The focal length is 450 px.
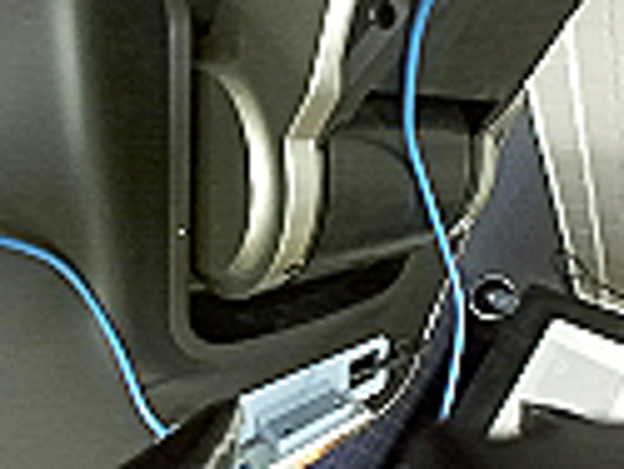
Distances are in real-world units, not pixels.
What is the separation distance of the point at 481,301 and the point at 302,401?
1.05m

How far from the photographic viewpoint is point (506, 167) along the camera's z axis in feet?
4.09

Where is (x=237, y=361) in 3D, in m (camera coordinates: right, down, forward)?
(-0.050, 0.084, 0.292)

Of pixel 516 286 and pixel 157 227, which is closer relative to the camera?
pixel 157 227

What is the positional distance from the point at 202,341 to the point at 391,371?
0.22m

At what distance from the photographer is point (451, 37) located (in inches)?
7.36

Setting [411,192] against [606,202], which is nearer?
[411,192]

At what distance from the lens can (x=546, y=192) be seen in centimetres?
149.8

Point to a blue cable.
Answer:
[431, 212]

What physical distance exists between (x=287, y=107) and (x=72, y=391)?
7.12 inches

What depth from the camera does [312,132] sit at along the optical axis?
179 millimetres

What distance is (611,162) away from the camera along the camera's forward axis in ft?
4.25

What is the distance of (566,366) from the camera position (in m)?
1.04

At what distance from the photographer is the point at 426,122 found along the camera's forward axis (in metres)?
0.23

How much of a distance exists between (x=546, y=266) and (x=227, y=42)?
5.807ft

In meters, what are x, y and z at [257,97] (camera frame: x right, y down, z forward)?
(-0.022, -0.055, 0.182)

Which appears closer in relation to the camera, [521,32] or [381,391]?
[521,32]

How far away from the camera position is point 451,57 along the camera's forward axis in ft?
0.64
